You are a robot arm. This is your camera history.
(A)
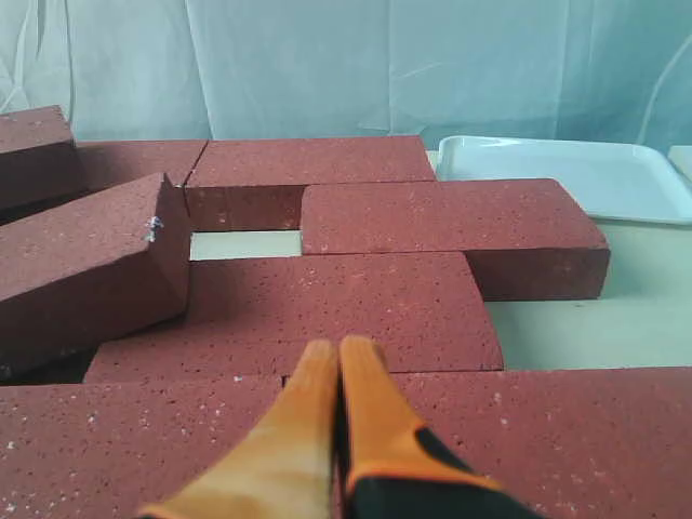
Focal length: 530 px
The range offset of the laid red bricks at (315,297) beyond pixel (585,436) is 102 millimeters.
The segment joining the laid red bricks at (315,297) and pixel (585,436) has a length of 176 millimeters.
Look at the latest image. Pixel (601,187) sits 590 millimeters from the camera.
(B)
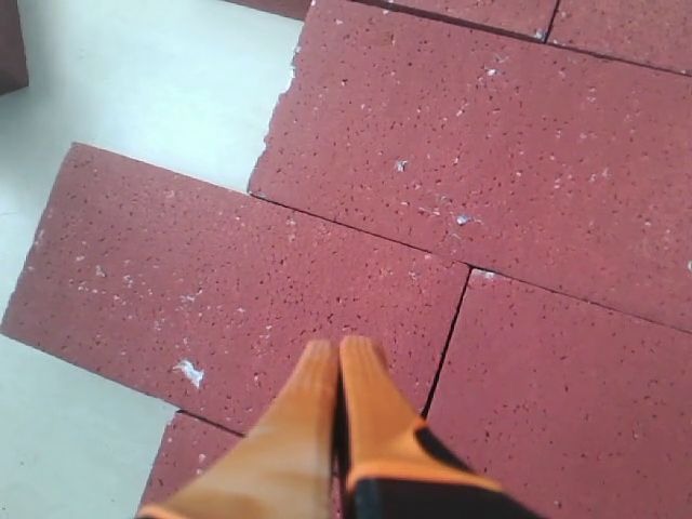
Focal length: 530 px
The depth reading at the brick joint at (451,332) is 264 millimeters.
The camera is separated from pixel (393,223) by 276 millimeters.
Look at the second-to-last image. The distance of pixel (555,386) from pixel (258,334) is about 171 millimeters.
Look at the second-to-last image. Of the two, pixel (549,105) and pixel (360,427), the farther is pixel (549,105).
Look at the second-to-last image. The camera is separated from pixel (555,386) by 280 millimeters.
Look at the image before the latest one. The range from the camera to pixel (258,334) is 327 millimeters.
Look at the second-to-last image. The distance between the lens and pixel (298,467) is 69 millimeters.
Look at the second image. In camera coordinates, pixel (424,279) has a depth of 270 millimeters.
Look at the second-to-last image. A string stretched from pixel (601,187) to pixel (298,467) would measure 601 millimeters.
